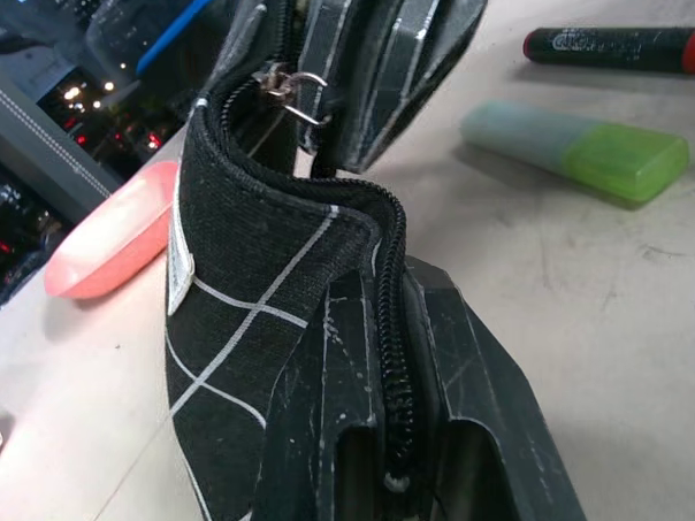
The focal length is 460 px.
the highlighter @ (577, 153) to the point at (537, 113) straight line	0.037m
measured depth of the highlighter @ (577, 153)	0.182m
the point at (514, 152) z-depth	0.210m
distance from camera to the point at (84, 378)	0.282m
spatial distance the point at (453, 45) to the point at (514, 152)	0.142m
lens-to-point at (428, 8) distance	0.080m
